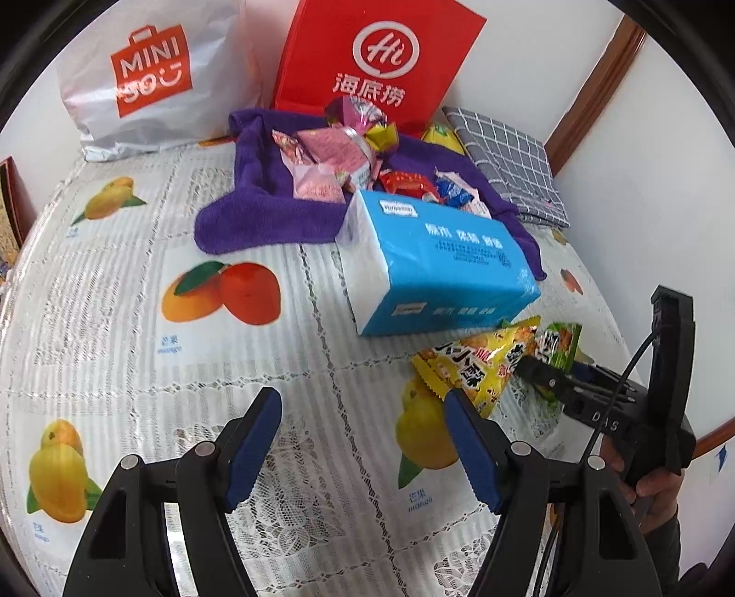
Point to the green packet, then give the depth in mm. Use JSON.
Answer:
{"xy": [558, 345], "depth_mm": 190}

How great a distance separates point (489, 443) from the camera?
0.07 m

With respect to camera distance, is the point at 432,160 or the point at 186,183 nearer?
the point at 186,183

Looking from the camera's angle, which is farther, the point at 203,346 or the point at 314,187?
the point at 314,187

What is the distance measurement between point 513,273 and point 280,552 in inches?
9.41

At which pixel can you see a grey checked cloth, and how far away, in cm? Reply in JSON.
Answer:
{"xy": [510, 161], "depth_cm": 44.5}

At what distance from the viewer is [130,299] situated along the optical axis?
141 mm

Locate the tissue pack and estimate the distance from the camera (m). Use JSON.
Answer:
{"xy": [441, 262], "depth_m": 0.166}

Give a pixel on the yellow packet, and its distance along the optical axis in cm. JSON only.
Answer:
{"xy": [478, 363], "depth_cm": 16.8}

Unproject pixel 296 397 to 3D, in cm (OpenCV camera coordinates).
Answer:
(-3.7, 4.4, 15.3)

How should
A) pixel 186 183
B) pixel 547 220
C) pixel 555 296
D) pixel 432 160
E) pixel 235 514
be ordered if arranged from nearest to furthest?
pixel 235 514 → pixel 186 183 → pixel 555 296 → pixel 432 160 → pixel 547 220

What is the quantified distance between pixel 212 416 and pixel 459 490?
0.508 feet

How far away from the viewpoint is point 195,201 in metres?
0.20

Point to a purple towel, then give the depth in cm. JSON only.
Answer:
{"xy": [257, 216], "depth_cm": 17.9}

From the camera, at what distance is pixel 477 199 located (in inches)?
12.88

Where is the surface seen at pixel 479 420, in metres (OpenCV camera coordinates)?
(0.040, 0.035, 0.087)

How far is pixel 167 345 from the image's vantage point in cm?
13.8

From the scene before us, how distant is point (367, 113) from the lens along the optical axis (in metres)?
0.24

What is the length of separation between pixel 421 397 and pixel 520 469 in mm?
118

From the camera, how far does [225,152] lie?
248 mm

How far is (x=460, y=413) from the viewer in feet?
0.31

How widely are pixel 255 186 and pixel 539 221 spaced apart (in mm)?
497

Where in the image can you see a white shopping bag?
(152, 78)
